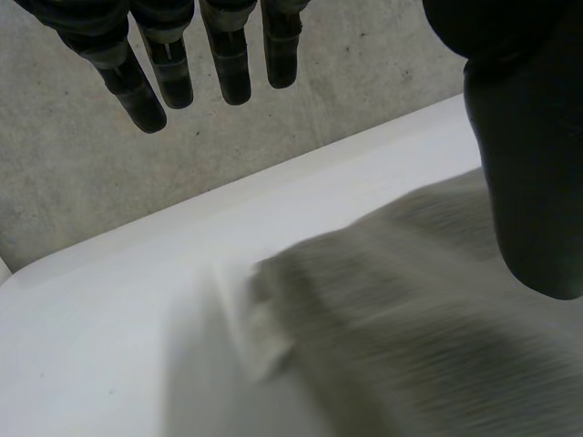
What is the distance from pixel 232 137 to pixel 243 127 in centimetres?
2.6

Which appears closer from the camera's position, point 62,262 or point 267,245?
point 267,245

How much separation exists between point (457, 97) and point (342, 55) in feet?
0.873

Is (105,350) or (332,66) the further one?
(332,66)

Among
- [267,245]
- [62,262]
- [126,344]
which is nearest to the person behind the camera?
[126,344]

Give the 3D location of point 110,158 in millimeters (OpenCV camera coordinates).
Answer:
(-293, -101, 574)

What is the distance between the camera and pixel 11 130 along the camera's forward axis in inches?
20.63

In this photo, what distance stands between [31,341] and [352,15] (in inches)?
26.23

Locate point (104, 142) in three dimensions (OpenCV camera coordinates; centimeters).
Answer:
(-29.9, -12.6, 56.5)

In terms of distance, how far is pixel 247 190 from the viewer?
1.802 ft

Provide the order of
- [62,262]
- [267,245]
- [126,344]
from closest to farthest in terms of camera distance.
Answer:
[126,344] < [267,245] < [62,262]

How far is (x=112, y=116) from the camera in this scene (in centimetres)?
55.9

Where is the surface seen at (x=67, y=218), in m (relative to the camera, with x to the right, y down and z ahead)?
(-0.365, -0.006, 0.577)

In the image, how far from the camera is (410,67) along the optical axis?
0.697m

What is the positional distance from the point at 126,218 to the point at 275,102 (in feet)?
1.072

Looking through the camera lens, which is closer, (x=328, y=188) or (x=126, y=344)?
(x=126, y=344)

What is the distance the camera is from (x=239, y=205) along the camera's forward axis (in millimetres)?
498

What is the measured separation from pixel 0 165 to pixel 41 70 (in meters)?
0.155

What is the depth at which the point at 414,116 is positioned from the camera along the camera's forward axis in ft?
2.229

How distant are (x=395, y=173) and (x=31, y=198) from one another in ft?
1.805

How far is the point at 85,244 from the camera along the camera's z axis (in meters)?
0.566

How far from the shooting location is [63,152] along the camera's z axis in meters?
0.551

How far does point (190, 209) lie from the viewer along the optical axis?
0.550 m
